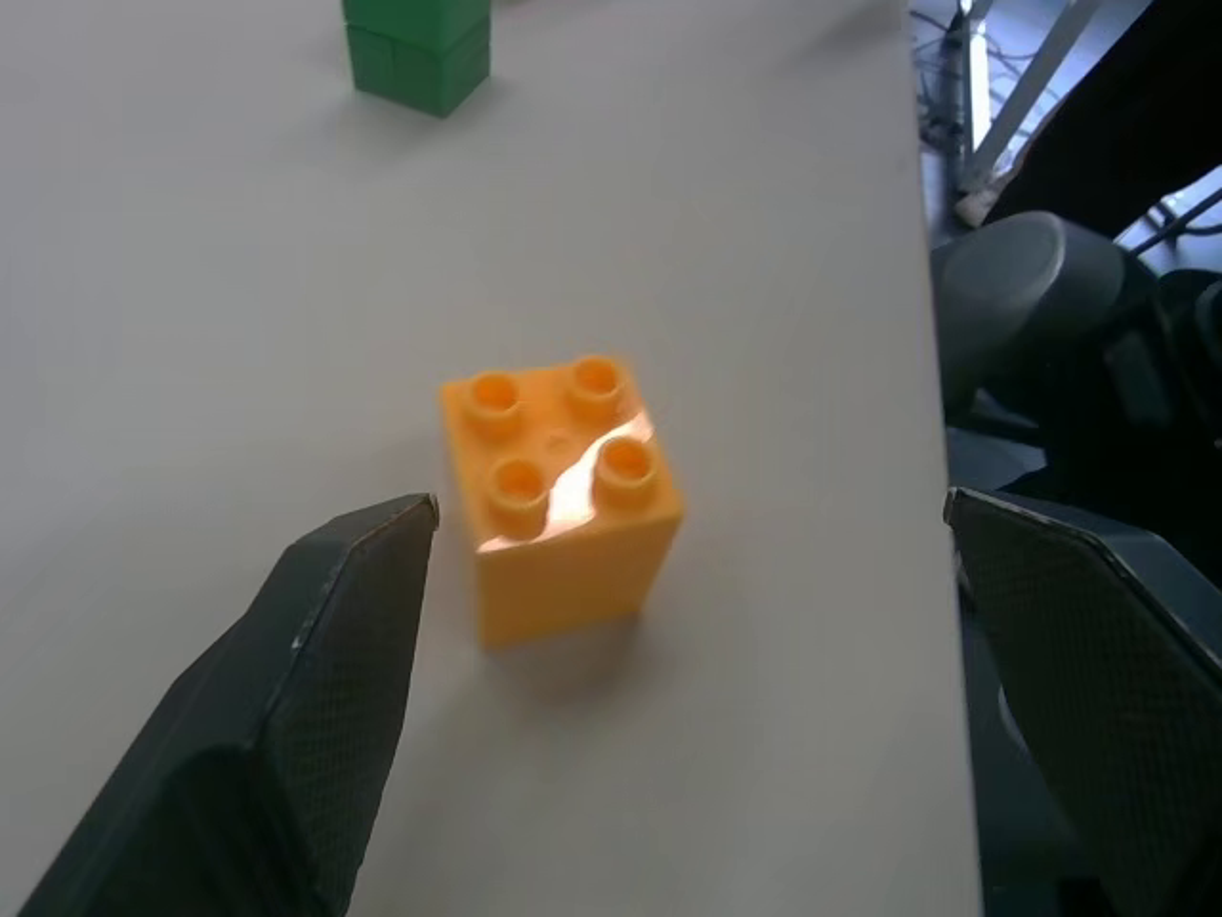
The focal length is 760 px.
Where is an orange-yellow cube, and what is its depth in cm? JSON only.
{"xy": [562, 472], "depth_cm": 10.3}
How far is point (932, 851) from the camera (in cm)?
11.0
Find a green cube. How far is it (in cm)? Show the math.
Pixel: (401, 71)
Edge pixels: (353, 73), (487, 65)
Apparent size = sqrt((487 - 353)^2 + (73 - 65)^2) = 134 px
Real size ≈ 3.5 cm
Depth = focal length * real size / apparent size = 760 * 3.5 / 134 = 19.9 cm
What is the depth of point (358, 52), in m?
0.193
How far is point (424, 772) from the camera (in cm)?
10.2
